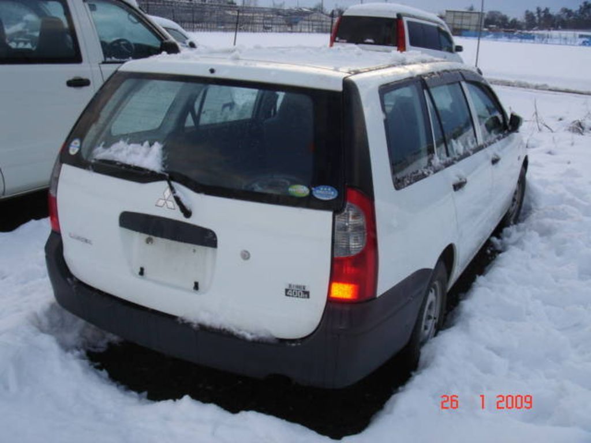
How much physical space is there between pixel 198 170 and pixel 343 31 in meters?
10.8

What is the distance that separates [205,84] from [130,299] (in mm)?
1055

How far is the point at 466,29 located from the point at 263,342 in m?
60.6

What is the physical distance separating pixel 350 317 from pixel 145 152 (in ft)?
3.85

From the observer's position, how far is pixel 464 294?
4324 mm

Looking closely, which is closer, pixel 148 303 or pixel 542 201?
pixel 148 303

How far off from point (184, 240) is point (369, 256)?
0.78 meters

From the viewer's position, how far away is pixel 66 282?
2885 millimetres

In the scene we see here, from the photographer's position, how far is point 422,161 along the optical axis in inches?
117

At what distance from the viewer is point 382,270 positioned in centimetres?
245

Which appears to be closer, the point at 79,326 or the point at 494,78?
the point at 79,326

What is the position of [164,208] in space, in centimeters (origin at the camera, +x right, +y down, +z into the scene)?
(-56, -6, 251)

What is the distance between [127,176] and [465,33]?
199ft

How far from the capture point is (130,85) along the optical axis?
115 inches

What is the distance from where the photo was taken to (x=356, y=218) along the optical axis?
7.66ft

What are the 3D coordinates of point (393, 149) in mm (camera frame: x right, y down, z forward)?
(449, -332, 2676)

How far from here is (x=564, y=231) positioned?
5.07 metres

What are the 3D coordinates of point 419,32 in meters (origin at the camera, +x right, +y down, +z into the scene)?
(2.74, -4.17, 12.86)

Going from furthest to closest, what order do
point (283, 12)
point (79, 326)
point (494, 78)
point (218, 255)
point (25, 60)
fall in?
1. point (283, 12)
2. point (494, 78)
3. point (25, 60)
4. point (79, 326)
5. point (218, 255)

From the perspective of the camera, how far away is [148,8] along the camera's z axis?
37688 millimetres

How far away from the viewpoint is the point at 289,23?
220 ft

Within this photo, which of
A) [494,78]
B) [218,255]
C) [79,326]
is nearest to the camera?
[218,255]

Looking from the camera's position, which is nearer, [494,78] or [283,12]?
[494,78]
